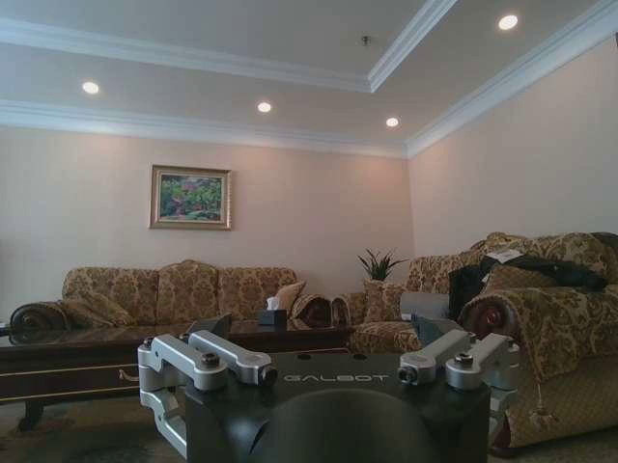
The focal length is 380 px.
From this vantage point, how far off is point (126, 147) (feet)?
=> 12.1 ft.
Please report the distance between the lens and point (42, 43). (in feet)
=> 8.8 ft.
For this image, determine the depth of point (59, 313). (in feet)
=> 8.4 ft.
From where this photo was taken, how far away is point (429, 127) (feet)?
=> 13.8 ft.
